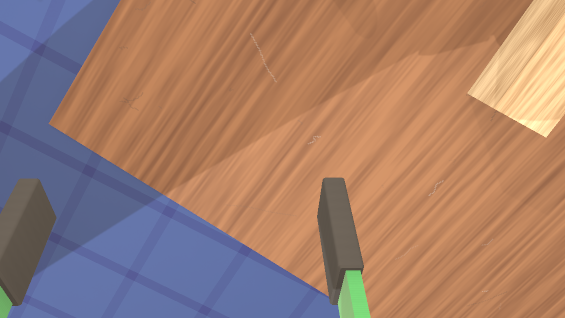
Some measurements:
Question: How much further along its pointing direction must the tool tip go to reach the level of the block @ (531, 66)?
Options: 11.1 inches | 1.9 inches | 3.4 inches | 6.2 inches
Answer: 1.9 inches

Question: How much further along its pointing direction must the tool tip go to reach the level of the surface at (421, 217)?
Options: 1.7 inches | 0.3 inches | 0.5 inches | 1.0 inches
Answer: 1.7 inches

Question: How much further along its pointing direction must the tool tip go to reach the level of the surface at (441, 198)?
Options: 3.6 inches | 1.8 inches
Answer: 1.8 inches

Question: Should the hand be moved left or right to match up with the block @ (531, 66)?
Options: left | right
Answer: right

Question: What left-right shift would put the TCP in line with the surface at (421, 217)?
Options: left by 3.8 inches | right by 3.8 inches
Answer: right by 3.8 inches

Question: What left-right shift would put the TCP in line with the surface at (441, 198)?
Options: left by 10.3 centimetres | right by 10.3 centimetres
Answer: right by 10.3 centimetres

